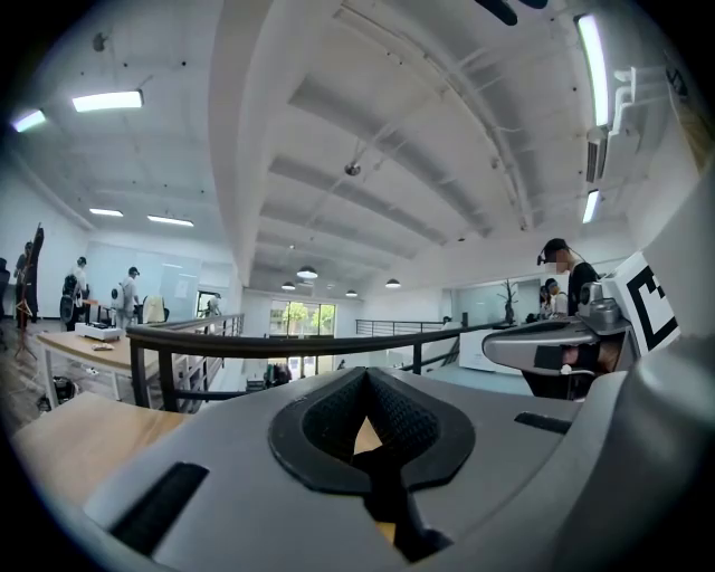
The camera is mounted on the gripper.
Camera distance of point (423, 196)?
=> 3.42 metres.
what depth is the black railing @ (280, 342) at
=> 0.64 metres.
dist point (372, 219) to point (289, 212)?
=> 2.22 metres.
